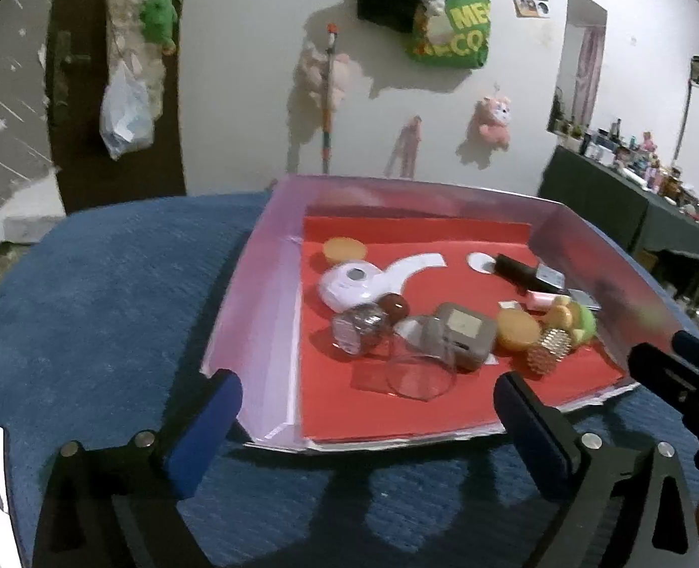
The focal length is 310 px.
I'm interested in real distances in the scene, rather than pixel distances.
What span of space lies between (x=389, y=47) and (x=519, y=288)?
1.202m

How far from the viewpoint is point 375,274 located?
23.2 centimetres

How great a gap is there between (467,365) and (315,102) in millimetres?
1270

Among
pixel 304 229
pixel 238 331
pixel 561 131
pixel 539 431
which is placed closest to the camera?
pixel 539 431

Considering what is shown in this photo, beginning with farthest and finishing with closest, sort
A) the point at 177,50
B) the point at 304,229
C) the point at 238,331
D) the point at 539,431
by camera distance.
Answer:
the point at 177,50 > the point at 304,229 > the point at 238,331 > the point at 539,431

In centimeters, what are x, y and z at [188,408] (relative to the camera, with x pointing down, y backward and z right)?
(3.7, -8.0, -4.9)

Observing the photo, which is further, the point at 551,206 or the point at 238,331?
the point at 551,206

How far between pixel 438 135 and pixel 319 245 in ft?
3.943

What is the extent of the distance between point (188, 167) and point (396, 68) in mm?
1042

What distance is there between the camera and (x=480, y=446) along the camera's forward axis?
0.148 metres

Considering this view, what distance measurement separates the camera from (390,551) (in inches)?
4.07

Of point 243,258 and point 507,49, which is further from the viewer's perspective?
point 507,49

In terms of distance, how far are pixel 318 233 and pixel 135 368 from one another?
0.201m

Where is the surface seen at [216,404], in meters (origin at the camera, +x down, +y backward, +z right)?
(0.038, -0.088, -0.043)

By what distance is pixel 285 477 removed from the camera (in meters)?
0.132

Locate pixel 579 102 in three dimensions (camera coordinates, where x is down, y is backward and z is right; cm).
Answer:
(-95.7, -107.1, 118.2)

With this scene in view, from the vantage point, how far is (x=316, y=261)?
0.278 m

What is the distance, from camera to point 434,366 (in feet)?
0.574

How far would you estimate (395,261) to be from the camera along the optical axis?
0.942ft

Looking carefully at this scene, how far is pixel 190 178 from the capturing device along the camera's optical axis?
130.8 cm

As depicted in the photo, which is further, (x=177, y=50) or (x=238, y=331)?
(x=177, y=50)

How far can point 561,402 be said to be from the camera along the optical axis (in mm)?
165

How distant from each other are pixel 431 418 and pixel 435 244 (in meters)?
0.194
